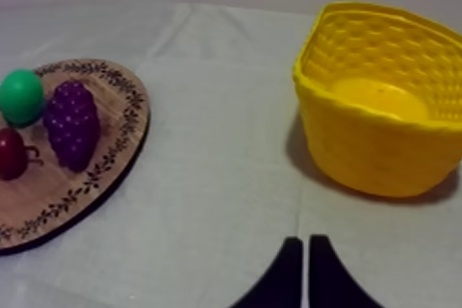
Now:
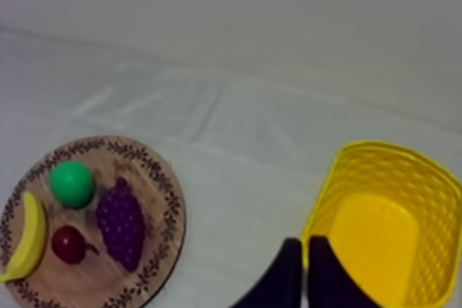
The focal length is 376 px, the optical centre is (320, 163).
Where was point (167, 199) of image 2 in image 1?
[129, 98]
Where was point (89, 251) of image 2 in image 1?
[32, 164]
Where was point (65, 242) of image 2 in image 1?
[3, 144]
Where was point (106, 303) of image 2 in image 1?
[44, 211]
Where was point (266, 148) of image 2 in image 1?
[240, 53]
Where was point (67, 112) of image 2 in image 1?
[24, 54]
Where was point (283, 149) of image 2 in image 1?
[259, 53]
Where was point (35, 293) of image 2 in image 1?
out of view
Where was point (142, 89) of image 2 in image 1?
[104, 27]
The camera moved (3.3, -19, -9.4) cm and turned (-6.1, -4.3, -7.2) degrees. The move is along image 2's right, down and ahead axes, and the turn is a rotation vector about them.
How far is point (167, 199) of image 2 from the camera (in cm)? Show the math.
Same point in image 1: (129, 98)
Lens distortion: too large to triangulate
Estimated depth ≈ 48.2 cm
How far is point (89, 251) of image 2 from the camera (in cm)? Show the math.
Same point in image 1: (32, 164)
Lens distortion: too large to triangulate
Estimated depth ≈ 42.6 cm
